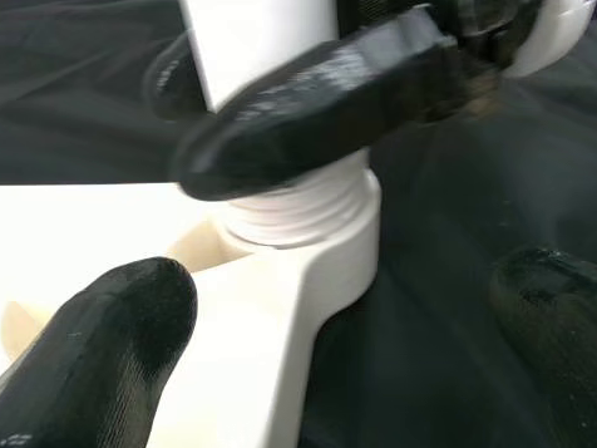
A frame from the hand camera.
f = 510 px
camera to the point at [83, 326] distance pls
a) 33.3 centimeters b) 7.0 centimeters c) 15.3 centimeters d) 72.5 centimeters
b

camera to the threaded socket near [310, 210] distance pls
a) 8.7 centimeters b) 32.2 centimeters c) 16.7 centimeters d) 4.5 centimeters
c

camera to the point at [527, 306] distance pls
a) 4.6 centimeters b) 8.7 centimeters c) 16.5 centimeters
b

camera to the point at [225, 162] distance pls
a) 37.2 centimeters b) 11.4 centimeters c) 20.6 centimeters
b

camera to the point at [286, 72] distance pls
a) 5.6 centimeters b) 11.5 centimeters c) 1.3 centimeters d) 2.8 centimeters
b

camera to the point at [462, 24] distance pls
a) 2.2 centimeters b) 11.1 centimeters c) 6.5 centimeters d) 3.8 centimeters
b

